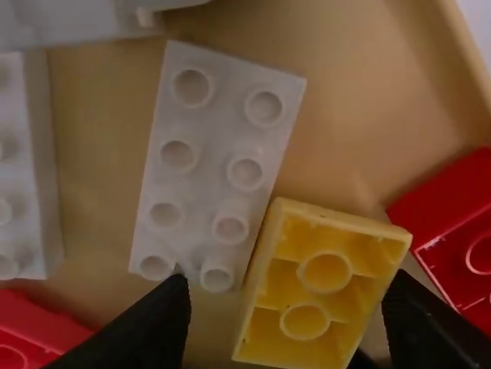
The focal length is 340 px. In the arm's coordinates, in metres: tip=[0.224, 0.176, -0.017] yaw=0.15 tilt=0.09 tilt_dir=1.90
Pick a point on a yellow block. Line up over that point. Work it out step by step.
Yellow block: at (306, 320)
Going straight down, the gripper lands at: (287, 290)
Offset right in the picture ≈ 0.005 m
Offset up in the picture ≈ 0.000 m
Picture right, in the arm's axes = (cos(yaw), sin(yaw)) = (cos(0.15), sin(0.15)) = (0.989, 0.149)
Picture up, in the arm's axes = (-sin(yaw), cos(yaw)) = (-0.149, 0.989)
Move = offset right * picture right + offset up * picture up = 0.005 * (0.989, 0.149) + 0.000 * (-0.149, 0.989) = (0.005, 0.001) m
New position = tip + move = (0.224, 0.176) + (0.005, 0.001) = (0.229, 0.177) m
Length of the move = sqrt(0.005^2 + 0.001^2) = 0.005 m
Lined up to begin with (within 0.02 m)? 0.005 < 0.02, so yes
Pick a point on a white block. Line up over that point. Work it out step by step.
White block: at (209, 160)
Going straight down, the gripper lands at: (287, 290)
Offset right in the picture ≈ -0.017 m
Offset up in the picture ≈ 0.039 m
Picture right, in the arm's axes = (cos(yaw), sin(yaw)) = (cos(0.15), sin(0.15)) = (0.989, 0.149)
Picture up, in the arm's axes = (-sin(yaw), cos(yaw)) = (-0.149, 0.989)
Move = offset right * picture right + offset up * picture up = -0.017 * (0.989, 0.149) + 0.039 * (-0.149, 0.989) = (-0.023, 0.036) m
New position = tip + move = (0.224, 0.176) + (-0.023, 0.036) = (0.201, 0.212) m
Length of the move = sqrt((-0.023)^2 + 0.036^2) = 0.043 m
Lined up to begin with (within 0.02 m)? 0.043 >= 0.02, so no
